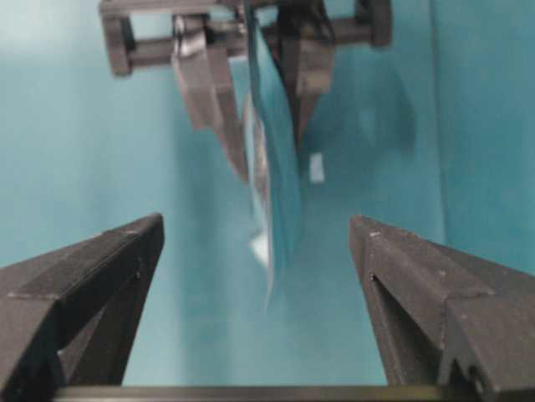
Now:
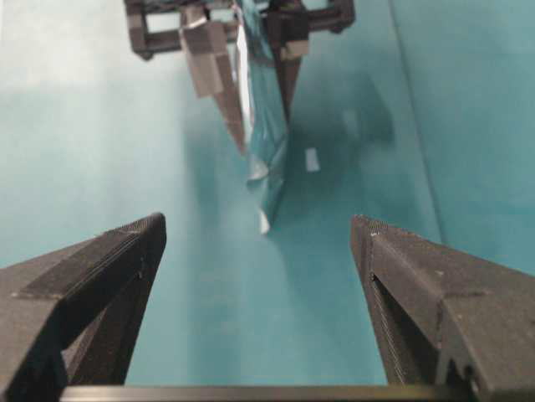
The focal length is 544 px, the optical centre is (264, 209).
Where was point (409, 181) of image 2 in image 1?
[423, 196]
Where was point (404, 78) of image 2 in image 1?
[434, 68]
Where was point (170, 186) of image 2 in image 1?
[160, 188]
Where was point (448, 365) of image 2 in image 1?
on the gripper
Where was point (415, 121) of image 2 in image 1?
[439, 123]
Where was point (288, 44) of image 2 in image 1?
[306, 77]
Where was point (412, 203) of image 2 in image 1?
[423, 222]
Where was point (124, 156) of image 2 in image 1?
[109, 149]
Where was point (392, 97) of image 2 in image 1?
[417, 92]
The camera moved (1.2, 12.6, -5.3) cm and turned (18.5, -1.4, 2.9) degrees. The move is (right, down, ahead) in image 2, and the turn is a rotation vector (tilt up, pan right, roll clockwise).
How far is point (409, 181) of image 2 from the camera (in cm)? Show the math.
Match in image 1: (423, 196)
Lens distortion: small
With the camera's turn undone = (423, 196) rotated by (-18.5, 1.4, -2.9) degrees = (449, 368)
Parallax in y = 368 - 181 = 187 px
Pixels from centre = 368 - 209 = 159 px
Depth = (focal length * move down - pixels from centre * move ahead) / parallax = (544 * 12.6 - 159 * (-5.3)) / 187 = (6854.4 - (-842.7)) / 187 = 7697.1 / 187 = 41.2 cm
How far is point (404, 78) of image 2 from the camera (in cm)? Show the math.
Match in image 1: (434, 68)
Lens distortion: small
With the camera's turn undone = (434, 68) rotated by (-18.5, 1.4, -2.9) degrees = (440, 238)
Parallax in y = 238 - 78 = 160 px
Pixels from centre = 238 - 209 = 29 px
Depth = (focal length * move down - pixels from centre * move ahead) / parallax = (544 * 12.6 - 29 * (-5.3)) / 160 = (6854.4 - (-153.7)) / 160 = 7008.1 / 160 = 43.8 cm
